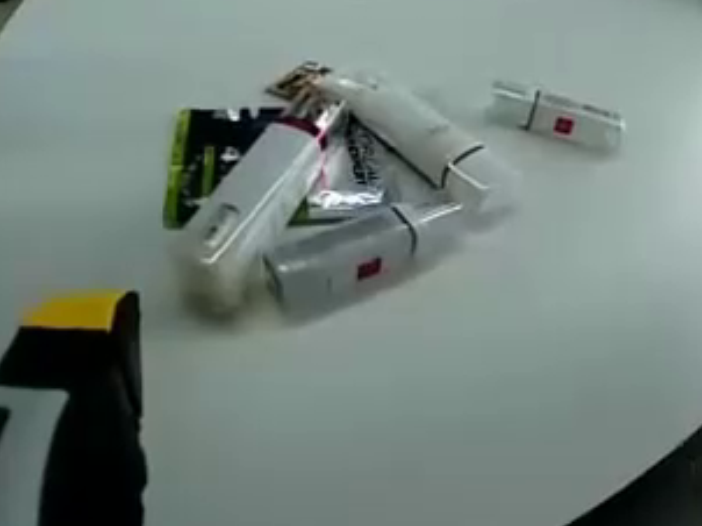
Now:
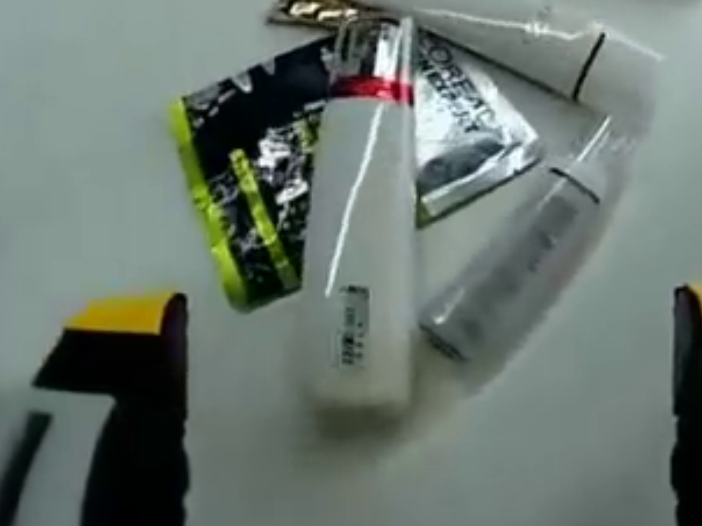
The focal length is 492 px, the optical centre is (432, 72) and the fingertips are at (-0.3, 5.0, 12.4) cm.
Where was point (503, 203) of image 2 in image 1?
[351, 223]
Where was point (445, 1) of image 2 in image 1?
[380, 107]
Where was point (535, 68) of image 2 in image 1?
[422, 161]
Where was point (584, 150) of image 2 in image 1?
[430, 215]
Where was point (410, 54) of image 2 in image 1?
[337, 123]
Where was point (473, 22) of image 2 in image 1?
[392, 122]
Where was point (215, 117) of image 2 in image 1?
[206, 126]
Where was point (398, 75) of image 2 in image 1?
[321, 126]
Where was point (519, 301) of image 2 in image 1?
[336, 283]
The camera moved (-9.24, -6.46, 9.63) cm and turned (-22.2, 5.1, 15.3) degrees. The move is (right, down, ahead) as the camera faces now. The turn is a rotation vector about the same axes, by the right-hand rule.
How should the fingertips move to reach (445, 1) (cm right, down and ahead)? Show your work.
Same point in image 1: (380, 107)
Lens distortion: small
Without the rotation = (380, 107) rotated by (22.2, -5.1, -15.3) degrees = (317, -68)
Parallax in x = 317 - 445 = -128 px
Pixels from centre = 317 - 432 = -115 px
Depth = (focal length · move right - pixels from centre · move ahead) / parallax = (492 · (-9.24) - (-115) · 9.63) / (-128) = (-4546.08 - (-1107.45)) / (-128) = -3438.63 / (-128) = 26.9 cm
Right of the camera = (x - centre x) · depth / focal length = (445 - 432) · 26.9 / 492 = 0.7 cm
Down from the camera = (y - centre y) · depth / focal length = (1 - 72) · 26.9 / 492 = -3.9 cm
From the fingertips = (right, down, depth) - fingertips = (0.7, -3.9, 26.9) - (-0.3, 5.0, 12.4) = (1.0, -8.9, 14.5) cm
If I closed now, would that point be between the fingertips? no
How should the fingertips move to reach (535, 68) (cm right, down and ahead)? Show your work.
Same point in image 1: (422, 161)
Lens distortion: small
Without the rotation = (422, 161) rotated by (22.2, -5.1, -15.3) degrees = (376, -24)
Parallax in x = 376 - 535 = -159 px
Pixels from centre = 376 - 432 = -56 px
Depth = (focal length · move right - pixels from centre · move ahead) / parallax = (492 · (-9.24) - (-56) · 9.63) / (-159) = (-4546.08 - (-539.28)) / (-159) = -4006.8 / (-159) = 25.2 cm
Right of the camera = (x - centre x) · depth / focal length = (535 - 432) · 25.2 / 492 = 5.3 cm
Down from the camera = (y - centre y) · depth / focal length = (68 - 72) · 25.2 / 492 = -0.2 cm
From the fingertips = (right, down, depth) - fingertips = (5.3, -0.2, 25.2) - (-0.3, 5.0, 12.4) = (5.6, -5.2, 12.8) cm
If I closed now, would that point be between the fingertips? no
